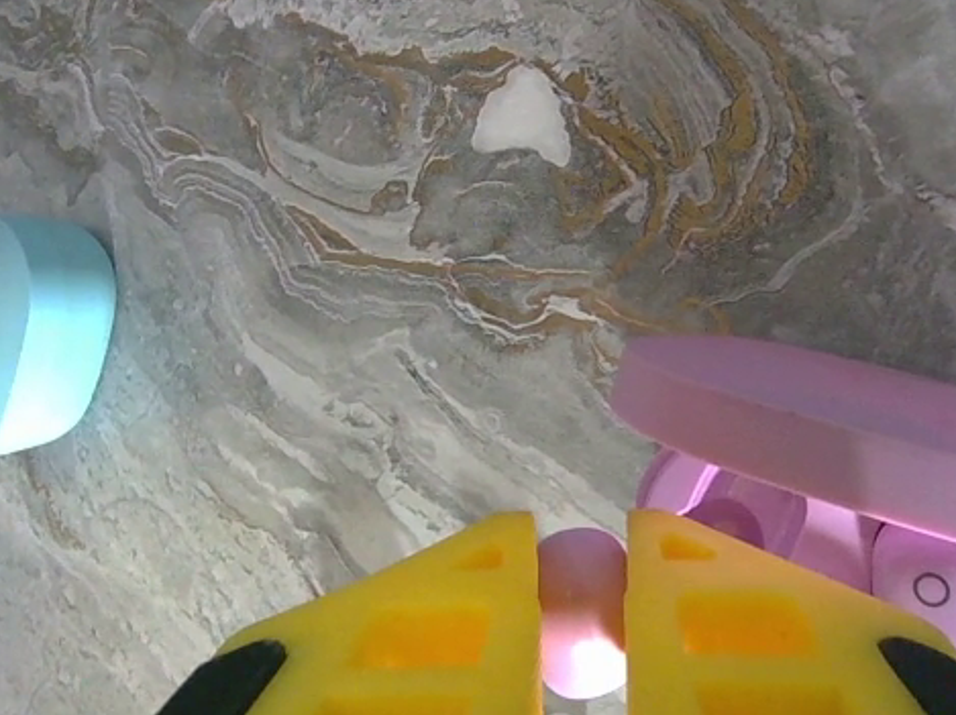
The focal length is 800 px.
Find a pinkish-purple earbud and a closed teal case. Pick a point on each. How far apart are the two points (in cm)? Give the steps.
Pinkish-purple earbud: pixel (581, 618), depth: about 8.5 cm
Closed teal case: pixel (19, 335), depth: about 17.6 cm
Offset in the image plane: about 12.6 cm
Depth offset = 17.6 - 8.5 = 9.1 cm
Straight-line distance = sqrt(offset in the image plane^2 + depth offset^2) = sqrt(12.6^2 + 9.1^2) = 15.5 cm
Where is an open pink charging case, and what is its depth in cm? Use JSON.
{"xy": [846, 548], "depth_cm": 10.9}
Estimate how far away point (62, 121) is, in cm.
21.0
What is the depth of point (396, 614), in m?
0.071
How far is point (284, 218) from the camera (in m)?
0.176
